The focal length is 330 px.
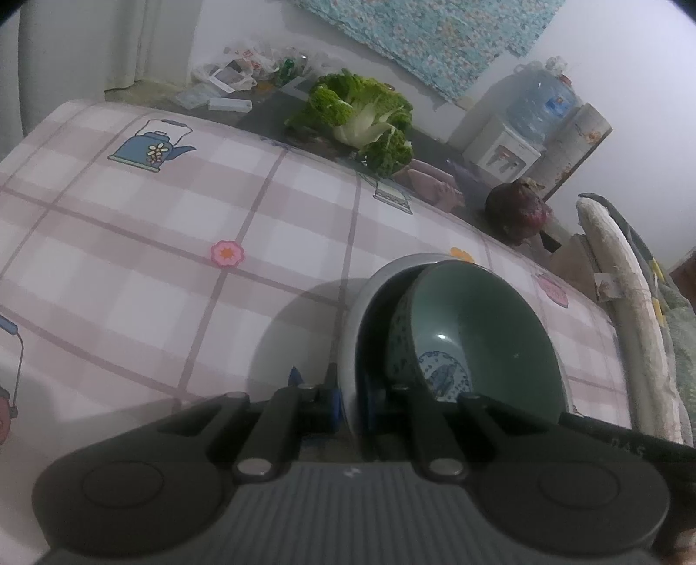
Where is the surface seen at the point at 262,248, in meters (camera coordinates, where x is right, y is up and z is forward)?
(-0.056, 0.031, 0.203)

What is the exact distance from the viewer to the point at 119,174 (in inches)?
7.22

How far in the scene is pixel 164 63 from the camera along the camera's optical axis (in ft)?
3.202

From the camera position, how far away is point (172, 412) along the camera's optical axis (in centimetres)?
13.1

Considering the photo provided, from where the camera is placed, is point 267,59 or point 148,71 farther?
point 267,59

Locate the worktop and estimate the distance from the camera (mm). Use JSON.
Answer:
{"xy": [131, 269], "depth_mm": 156}

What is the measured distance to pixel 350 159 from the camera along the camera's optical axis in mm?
397

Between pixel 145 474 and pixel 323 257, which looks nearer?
pixel 145 474

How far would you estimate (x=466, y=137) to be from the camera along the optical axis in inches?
64.81

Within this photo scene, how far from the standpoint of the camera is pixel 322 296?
0.662 feet

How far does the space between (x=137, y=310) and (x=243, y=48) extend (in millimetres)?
1711

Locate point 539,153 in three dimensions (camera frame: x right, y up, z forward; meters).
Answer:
(1.005, 0.765, 1.389)

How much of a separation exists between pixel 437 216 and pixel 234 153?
7.99 inches

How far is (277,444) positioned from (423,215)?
27.2cm

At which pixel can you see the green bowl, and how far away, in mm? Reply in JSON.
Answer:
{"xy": [482, 330], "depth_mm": 207}

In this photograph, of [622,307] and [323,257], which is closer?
[323,257]

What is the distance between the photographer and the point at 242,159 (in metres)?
0.240

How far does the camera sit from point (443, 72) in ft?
4.513

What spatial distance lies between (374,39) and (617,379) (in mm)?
1749
